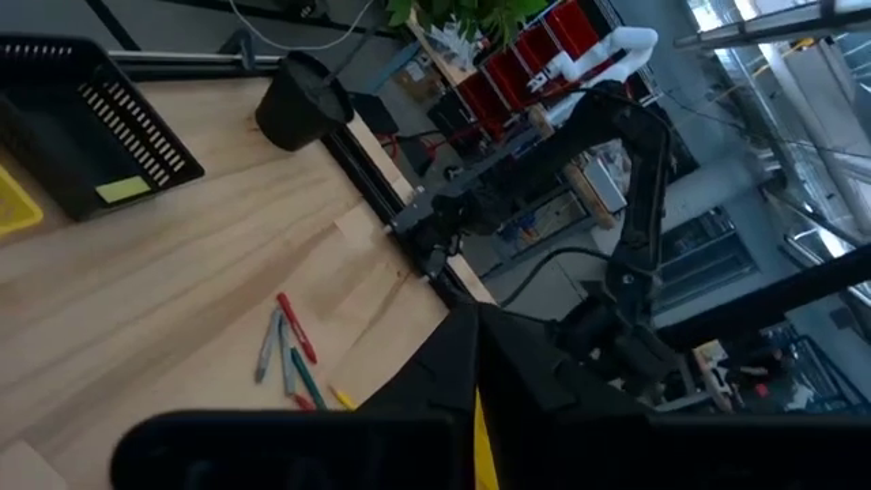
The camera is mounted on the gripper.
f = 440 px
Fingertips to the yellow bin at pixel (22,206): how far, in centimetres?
33.3 centimetres
